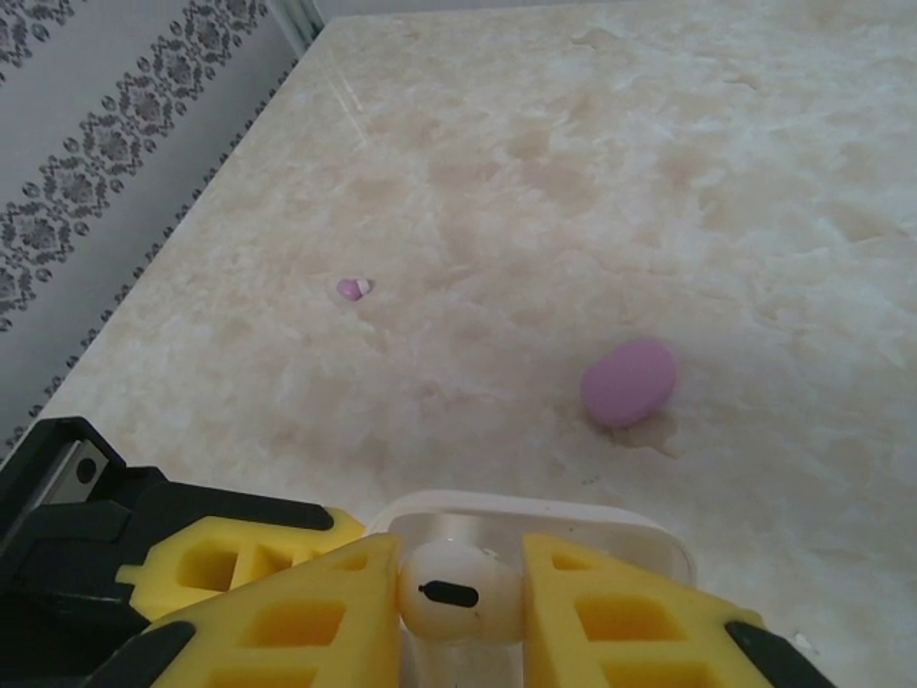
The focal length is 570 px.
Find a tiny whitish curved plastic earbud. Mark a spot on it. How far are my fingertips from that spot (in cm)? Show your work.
Where the fingertips would meet: pixel (462, 563), depth ~ 9.3 cm
Tiny whitish curved plastic earbud: pixel (460, 595), depth ~ 8.1 cm
Forward = object depth - fingertip depth = 8.1 - 9.3 = -1.2 cm
Right of the fingertips ~ 0.0 cm
Down from the fingertips ~ 0.0 cm
Distance = sqrt(forward**2 + right**2 + down**2) = sqrt((-1.2)**2 + 0.0**2 + 0.0**2) = 1.2 cm
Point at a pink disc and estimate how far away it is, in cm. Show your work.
Position in the image: (628, 383)
Edge pixels: (588, 411), (672, 354)
Size in pixels = sqrt((672 - 588)**2 + (411 - 354)**2) = 102 px
Actual size ~ 6.0 cm
Depth = focal length * actual size / size in pixels = 570 * 6.0 / 102 = 33.5 cm
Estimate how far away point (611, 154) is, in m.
0.46
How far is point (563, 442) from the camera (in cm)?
35.3
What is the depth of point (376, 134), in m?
0.57
